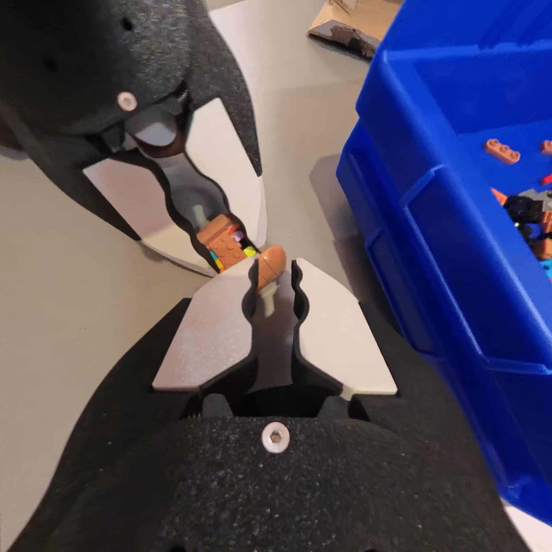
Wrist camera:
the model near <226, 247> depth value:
6.4 inches
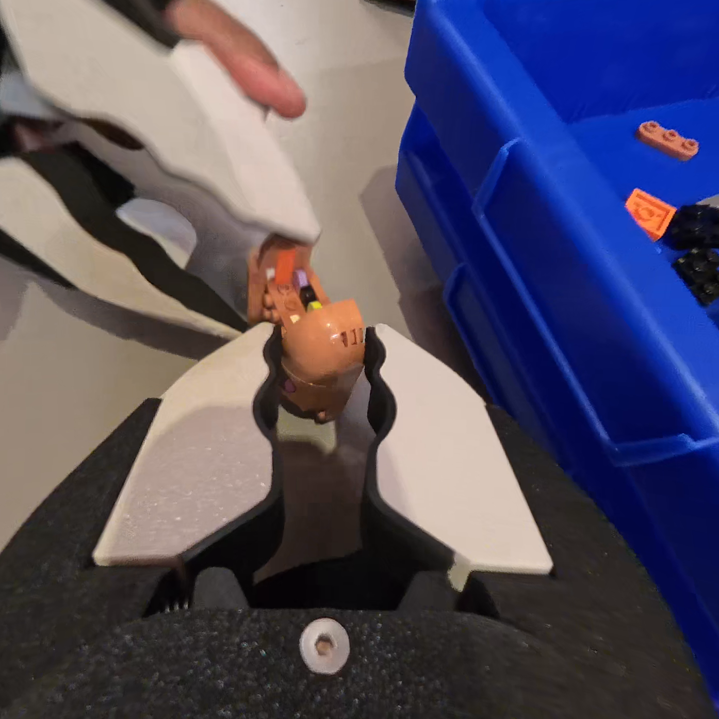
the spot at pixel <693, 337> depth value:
3.4 inches
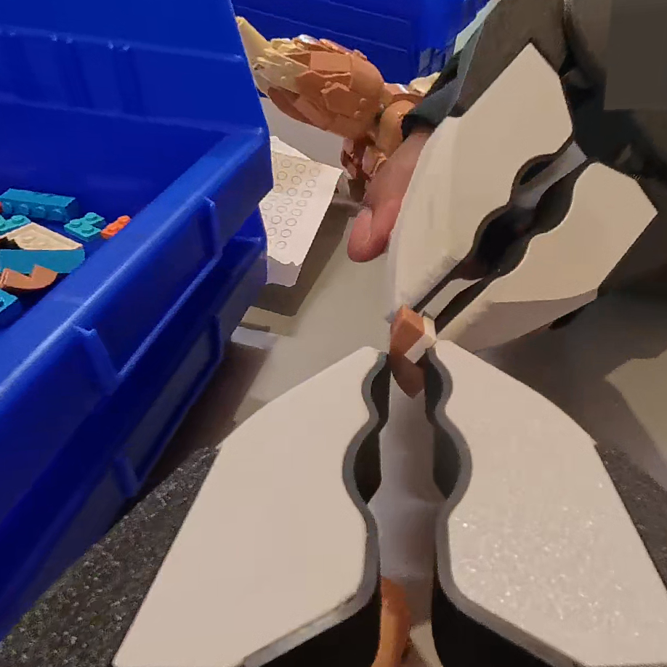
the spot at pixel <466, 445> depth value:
3.6 inches
